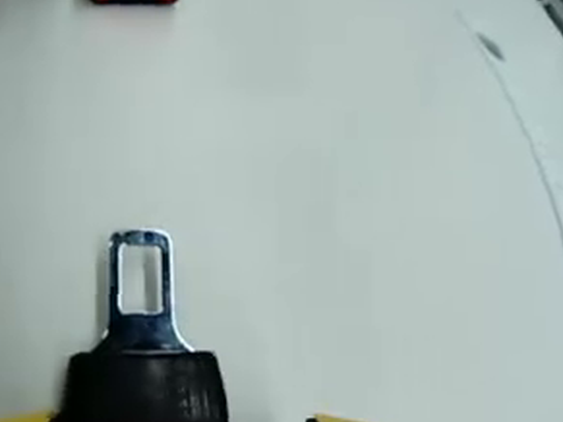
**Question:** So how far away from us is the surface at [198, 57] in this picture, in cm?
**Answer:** about 20.1 centimeters

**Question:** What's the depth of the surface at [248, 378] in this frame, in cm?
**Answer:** about 14.7 centimeters

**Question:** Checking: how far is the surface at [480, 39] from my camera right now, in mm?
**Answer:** about 406 millimeters

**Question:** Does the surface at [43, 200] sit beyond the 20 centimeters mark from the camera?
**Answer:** no

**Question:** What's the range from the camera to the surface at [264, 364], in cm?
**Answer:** about 15.2 centimeters

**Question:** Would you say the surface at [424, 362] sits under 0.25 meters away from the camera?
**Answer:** yes

